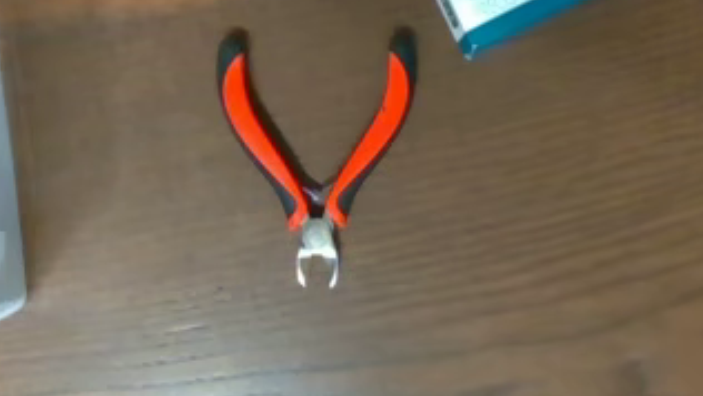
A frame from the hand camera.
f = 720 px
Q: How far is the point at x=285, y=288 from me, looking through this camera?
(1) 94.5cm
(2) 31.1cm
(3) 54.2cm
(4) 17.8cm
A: 2
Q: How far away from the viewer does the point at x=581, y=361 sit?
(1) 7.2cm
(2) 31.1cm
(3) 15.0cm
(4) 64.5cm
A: 2
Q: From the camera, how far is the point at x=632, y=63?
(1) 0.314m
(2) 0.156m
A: 1
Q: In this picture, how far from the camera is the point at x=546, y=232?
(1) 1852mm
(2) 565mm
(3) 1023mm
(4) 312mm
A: 4
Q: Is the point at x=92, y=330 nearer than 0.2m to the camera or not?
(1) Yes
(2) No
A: 2
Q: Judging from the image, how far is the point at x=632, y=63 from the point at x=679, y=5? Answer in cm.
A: 3.1cm
